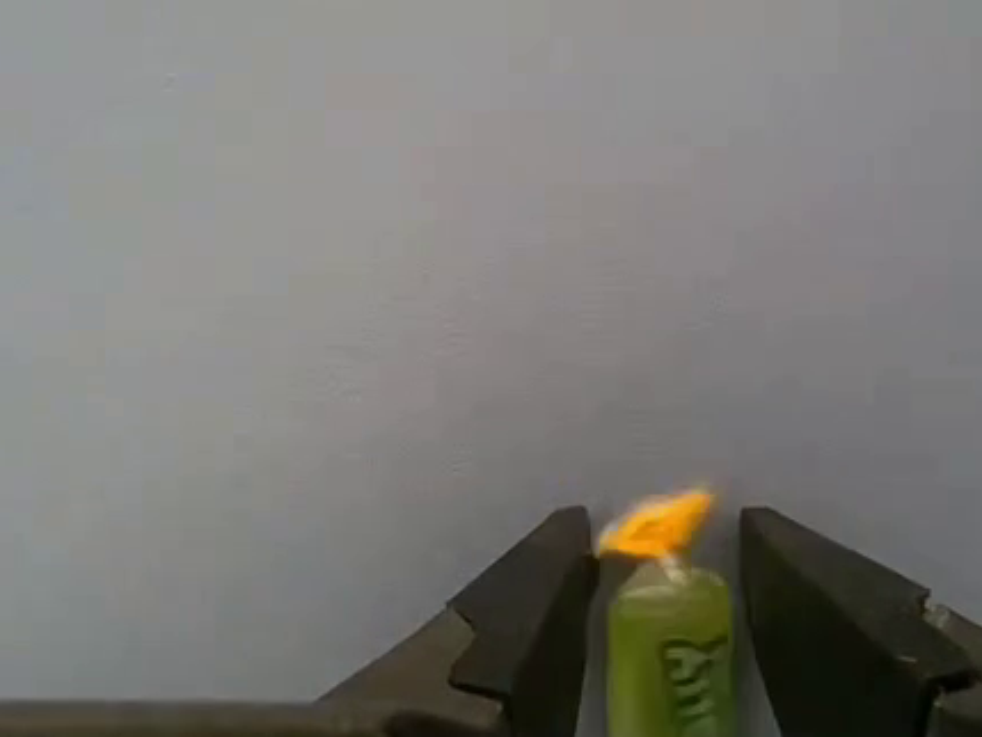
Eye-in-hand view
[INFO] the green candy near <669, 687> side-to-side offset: right: 0.1 cm
